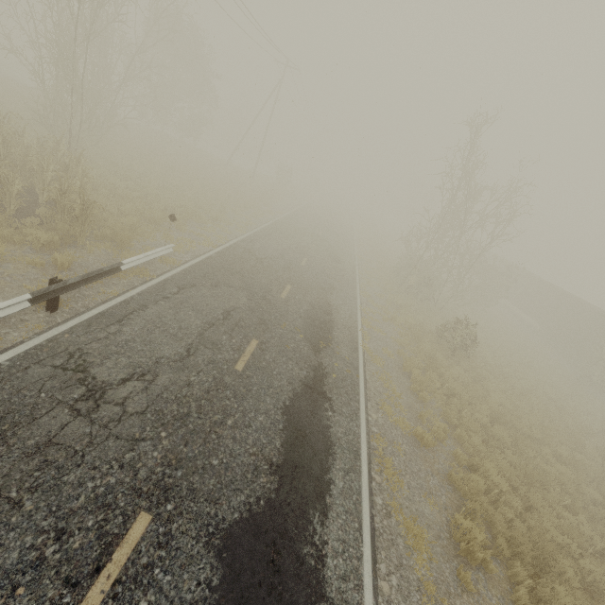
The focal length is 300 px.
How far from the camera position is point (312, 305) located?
506 inches

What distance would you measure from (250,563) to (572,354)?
32.8m

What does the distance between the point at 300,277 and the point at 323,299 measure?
5.95 ft

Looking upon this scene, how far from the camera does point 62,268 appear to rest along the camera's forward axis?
8164mm

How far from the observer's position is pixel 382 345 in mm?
13320

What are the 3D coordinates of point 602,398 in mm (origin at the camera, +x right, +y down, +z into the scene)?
(21580, 6899, 21750)

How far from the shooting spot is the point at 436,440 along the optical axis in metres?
9.15

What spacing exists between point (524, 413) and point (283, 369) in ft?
40.6

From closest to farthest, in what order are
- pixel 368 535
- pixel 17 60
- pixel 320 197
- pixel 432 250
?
1. pixel 368 535
2. pixel 17 60
3. pixel 320 197
4. pixel 432 250

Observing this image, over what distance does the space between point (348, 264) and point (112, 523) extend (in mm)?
19824

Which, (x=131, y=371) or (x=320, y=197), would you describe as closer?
(x=131, y=371)

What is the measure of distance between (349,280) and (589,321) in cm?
2283

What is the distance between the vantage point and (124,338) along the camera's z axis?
269 inches

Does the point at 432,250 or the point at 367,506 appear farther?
the point at 432,250

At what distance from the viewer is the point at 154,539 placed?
407cm

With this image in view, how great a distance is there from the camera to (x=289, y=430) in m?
6.69

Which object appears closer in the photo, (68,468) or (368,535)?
(68,468)

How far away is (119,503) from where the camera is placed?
4227mm

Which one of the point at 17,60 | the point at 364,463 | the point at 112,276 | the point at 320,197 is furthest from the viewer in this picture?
the point at 320,197

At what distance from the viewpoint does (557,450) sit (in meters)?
12.6

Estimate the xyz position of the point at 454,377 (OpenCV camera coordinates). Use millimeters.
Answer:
(6932, 3433, 13820)

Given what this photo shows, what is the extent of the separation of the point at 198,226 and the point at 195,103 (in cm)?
2539

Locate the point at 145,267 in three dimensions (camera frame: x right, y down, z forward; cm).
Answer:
(-523, -115, 1005)
